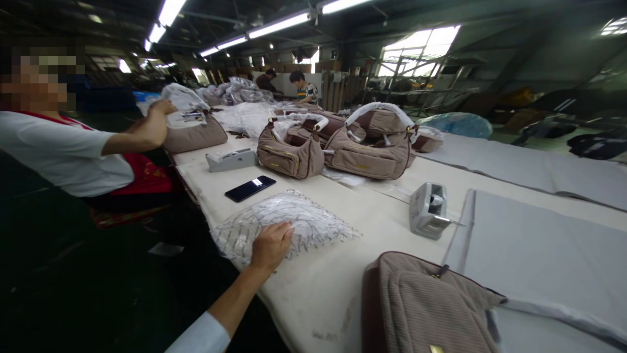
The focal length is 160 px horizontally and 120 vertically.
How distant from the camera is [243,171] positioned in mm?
719

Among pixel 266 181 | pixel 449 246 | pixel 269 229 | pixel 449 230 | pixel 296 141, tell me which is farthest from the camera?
pixel 296 141

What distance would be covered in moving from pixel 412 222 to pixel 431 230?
51mm

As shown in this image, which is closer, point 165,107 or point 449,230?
point 449,230

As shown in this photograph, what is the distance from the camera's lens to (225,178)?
0.67m

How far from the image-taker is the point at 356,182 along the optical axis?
24.54 inches

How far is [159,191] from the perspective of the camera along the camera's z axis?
2.666 ft

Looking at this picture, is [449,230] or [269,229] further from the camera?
[449,230]

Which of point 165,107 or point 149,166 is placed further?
point 149,166

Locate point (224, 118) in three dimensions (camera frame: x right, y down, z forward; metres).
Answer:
(-0.687, -0.589, 1.198)

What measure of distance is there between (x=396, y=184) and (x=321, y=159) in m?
0.34

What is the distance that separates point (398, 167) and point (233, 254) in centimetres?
62.9

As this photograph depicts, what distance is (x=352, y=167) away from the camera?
604mm

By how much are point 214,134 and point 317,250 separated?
987 mm

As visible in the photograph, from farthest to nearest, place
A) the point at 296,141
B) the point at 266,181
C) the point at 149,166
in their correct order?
1. the point at 149,166
2. the point at 296,141
3. the point at 266,181

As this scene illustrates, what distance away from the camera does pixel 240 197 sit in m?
0.57

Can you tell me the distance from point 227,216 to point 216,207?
0.07m

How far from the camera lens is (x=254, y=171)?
0.72 metres

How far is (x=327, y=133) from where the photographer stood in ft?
2.20

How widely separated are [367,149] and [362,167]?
9.1cm

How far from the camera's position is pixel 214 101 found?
226.8 cm

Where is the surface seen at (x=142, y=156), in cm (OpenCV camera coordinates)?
(-93.3, -14.4, 86.0)

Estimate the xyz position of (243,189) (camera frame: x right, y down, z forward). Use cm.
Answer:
(-26.9, 6.3, 60.8)
